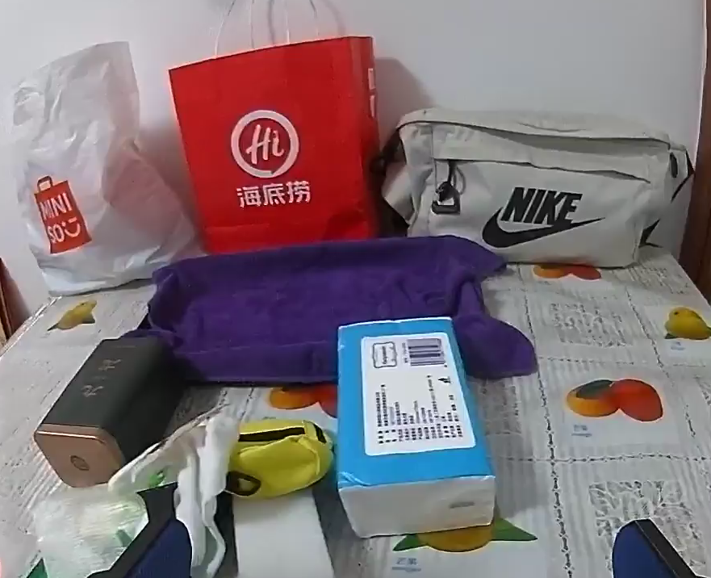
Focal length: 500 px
Prompt: Range to the spot at (470, 513)?
1. 26.8 cm
2. 62.1 cm
3. 40.8 cm
Response: 1.

Prompt: Depth to the spot at (590, 303), please.
1. 99.0 cm
2. 399.7 cm
3. 49.3 cm
4. 198.9 cm
Response: 3.

Prompt: What depth would a depth sensor at the camera report for the spot at (298, 256)?
1. 58.6 cm
2. 28.9 cm
3. 14.3 cm
4. 7.0 cm
Response: 1.

Prompt: Which is farther from the spot the photo was taken from, the spot at (672, 41) or the spot at (20, 528)?
1. the spot at (672, 41)
2. the spot at (20, 528)
Response: 1.

Prompt: How far from the camera would you say the spot at (382, 64) is?
1. 131.6 cm
2. 63.2 cm
3. 274.0 cm
Response: 2.

Prompt: Length of the straight line joining the spot at (470, 513) and the spot at (20, 528)?
1. 369.0 cm
2. 34.7 cm
3. 167.8 cm
4. 76.3 cm
Response: 2.

Prompt: how far away is the spot at (660, 226) from the camera in this shot
1. 99.8 cm
2. 220.1 cm
3. 148.2 cm
4. 67.2 cm
Response: 4.

